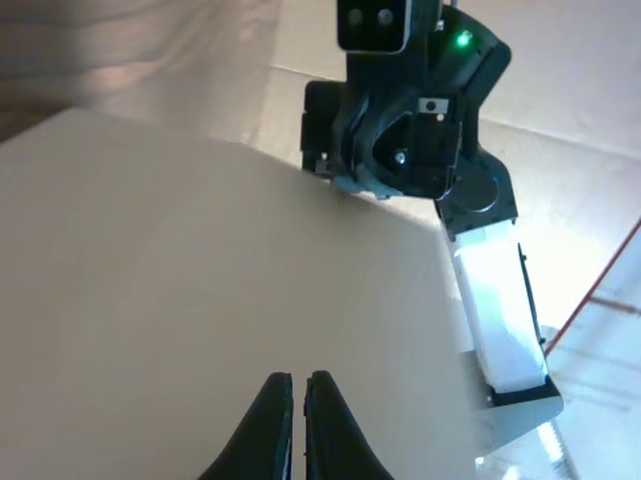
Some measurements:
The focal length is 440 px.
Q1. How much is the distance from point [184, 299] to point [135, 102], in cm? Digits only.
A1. 21.8

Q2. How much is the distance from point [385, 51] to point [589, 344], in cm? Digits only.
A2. 300.4

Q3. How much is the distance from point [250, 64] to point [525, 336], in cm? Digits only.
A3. 53.4

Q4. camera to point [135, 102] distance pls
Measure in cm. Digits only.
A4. 32.5

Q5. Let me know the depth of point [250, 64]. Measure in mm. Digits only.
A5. 666

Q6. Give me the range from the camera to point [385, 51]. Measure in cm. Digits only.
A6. 25.7

